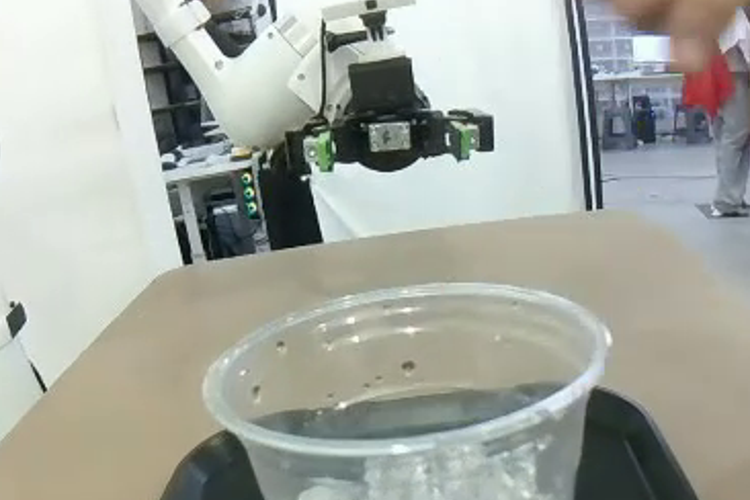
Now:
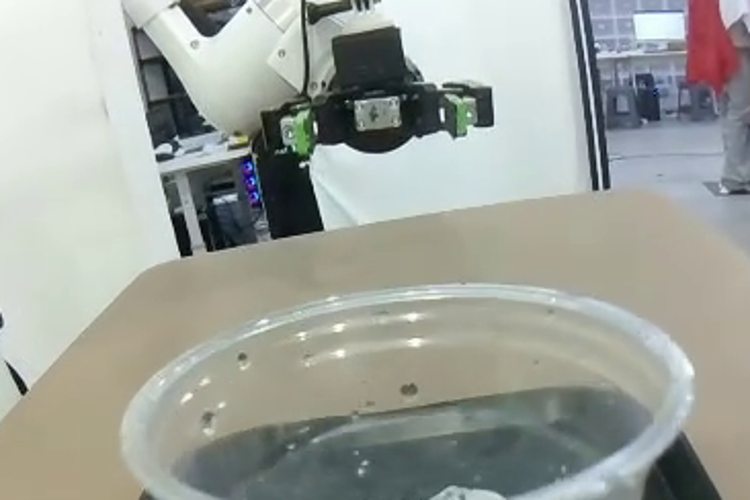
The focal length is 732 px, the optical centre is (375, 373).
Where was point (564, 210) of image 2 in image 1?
[558, 228]
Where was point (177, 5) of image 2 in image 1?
[202, 27]
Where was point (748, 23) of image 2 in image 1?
[744, 49]
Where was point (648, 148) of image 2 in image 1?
[643, 170]
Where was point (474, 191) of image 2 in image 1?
[470, 209]
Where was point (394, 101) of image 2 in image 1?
[405, 125]
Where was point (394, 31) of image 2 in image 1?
[406, 61]
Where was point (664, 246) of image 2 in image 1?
[647, 264]
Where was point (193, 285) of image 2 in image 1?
[208, 290]
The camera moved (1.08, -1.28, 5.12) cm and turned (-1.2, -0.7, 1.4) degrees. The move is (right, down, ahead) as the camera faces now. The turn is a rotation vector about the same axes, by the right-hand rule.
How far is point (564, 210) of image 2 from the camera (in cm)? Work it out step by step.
Same point in image 1: (558, 228)
Lens distortion: too large to triangulate
Depth ≈ 71.8 cm
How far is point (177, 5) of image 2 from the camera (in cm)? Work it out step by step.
Same point in image 1: (202, 27)
Lens distortion: too large to triangulate
Depth ≈ 57.5 cm
